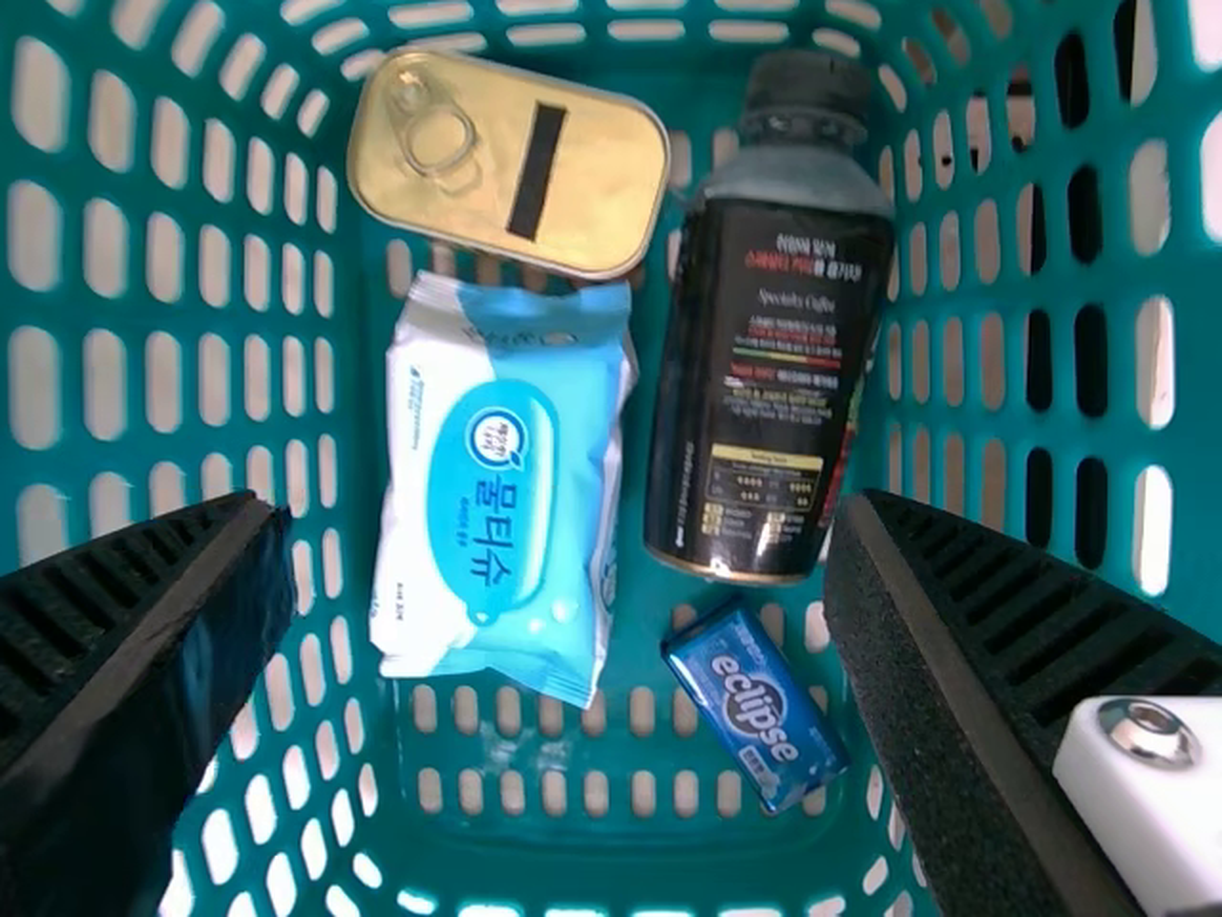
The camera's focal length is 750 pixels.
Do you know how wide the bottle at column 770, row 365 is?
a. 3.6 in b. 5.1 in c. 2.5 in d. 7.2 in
c

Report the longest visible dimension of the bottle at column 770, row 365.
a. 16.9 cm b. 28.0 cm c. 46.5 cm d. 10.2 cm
a

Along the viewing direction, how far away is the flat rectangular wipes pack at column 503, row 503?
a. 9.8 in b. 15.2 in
a

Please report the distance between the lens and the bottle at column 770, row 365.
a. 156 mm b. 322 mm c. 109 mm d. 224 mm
d

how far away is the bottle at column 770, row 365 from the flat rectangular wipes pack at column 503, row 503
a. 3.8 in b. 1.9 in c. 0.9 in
a

